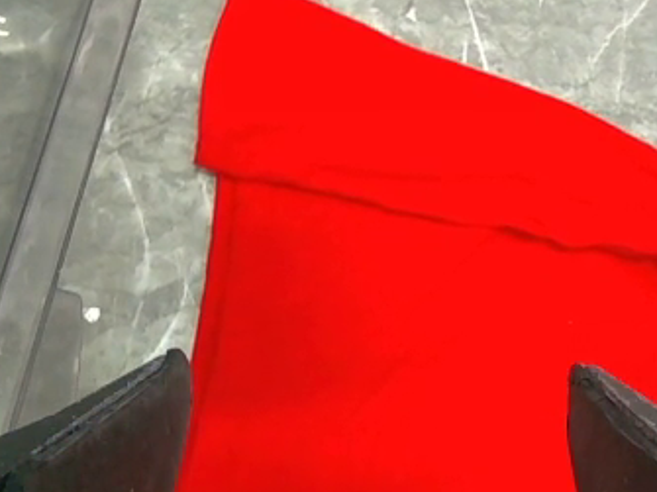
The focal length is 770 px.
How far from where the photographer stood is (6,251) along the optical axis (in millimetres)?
325

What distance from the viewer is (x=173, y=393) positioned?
5.63 inches

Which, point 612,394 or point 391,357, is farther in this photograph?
point 391,357

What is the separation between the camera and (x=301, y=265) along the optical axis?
1.231 ft

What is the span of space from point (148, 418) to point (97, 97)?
6.94 inches

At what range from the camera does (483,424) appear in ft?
1.288

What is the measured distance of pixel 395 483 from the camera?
363 millimetres

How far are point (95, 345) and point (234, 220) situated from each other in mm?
86

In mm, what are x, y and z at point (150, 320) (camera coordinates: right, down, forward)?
(-76, 32, 340)

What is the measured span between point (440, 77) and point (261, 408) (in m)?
0.215

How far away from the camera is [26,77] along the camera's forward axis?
0.348 meters

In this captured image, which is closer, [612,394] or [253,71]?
[612,394]

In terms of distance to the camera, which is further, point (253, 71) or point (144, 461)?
point (253, 71)

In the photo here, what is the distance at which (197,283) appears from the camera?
353 millimetres

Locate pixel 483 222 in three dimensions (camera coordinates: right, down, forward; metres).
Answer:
(0.087, -0.013, 0.424)

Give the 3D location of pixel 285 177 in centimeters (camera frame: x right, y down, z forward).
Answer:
(-2.0, -3.3, 38.1)

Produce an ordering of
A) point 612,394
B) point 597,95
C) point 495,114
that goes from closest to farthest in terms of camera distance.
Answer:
1. point 612,394
2. point 495,114
3. point 597,95

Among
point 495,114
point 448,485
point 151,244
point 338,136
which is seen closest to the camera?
point 151,244

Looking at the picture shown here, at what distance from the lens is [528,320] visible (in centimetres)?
42.3

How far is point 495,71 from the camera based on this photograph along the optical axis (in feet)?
1.541

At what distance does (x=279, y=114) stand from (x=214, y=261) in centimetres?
8.3

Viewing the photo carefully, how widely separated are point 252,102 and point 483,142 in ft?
0.451

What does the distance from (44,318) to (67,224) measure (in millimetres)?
62
